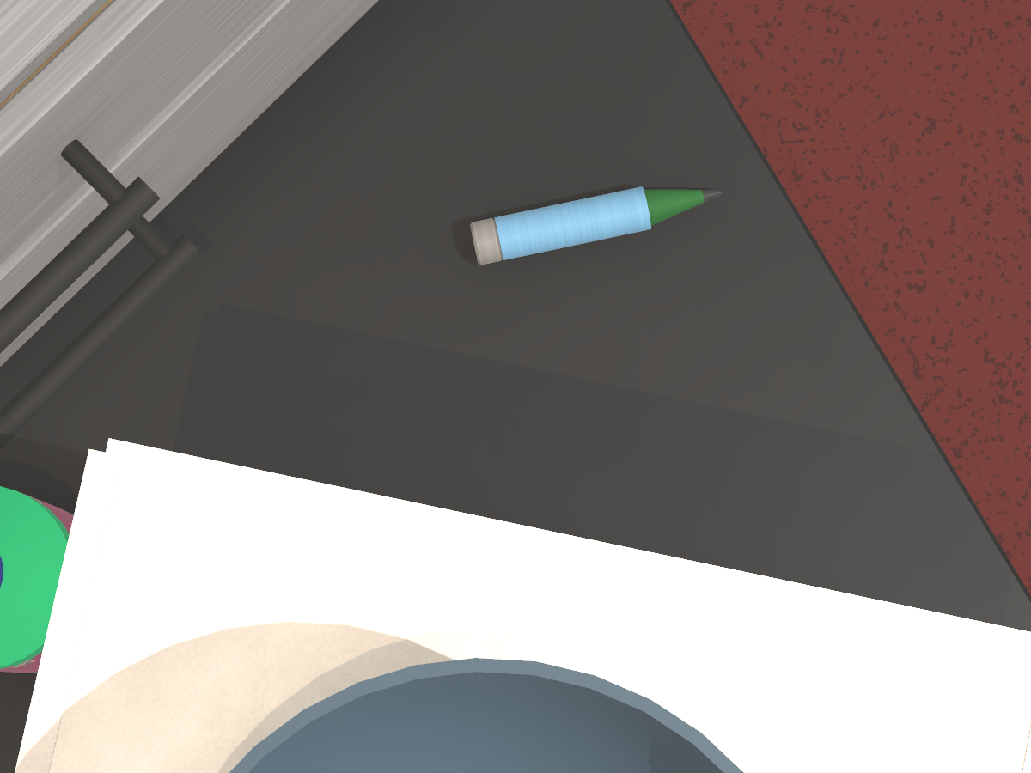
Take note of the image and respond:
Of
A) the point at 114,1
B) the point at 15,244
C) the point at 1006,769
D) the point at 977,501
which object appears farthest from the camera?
the point at 977,501

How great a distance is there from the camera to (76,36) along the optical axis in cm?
89.7

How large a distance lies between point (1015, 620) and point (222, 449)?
13.04 inches

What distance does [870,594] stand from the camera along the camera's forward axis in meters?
1.104

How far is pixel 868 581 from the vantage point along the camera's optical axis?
1105 millimetres

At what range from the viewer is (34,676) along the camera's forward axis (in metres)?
1.103

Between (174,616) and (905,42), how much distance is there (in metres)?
1.248

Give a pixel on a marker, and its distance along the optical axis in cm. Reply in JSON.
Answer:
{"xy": [580, 222], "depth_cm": 110.5}

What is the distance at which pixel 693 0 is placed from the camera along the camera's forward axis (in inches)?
71.17

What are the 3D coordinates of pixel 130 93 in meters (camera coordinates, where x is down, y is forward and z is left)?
(-0.103, 0.951, 0.135)

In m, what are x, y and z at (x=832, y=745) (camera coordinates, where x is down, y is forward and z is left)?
(0.084, 0.631, -0.074)

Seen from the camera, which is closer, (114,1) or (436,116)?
(114,1)

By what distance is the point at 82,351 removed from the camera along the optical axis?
1.049 metres

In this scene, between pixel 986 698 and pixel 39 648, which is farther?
pixel 39 648

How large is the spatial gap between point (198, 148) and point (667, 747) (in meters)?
0.541

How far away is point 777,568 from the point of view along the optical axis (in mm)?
1106

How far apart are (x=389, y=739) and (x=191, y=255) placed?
47.6cm

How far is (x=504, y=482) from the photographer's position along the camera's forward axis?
1111mm
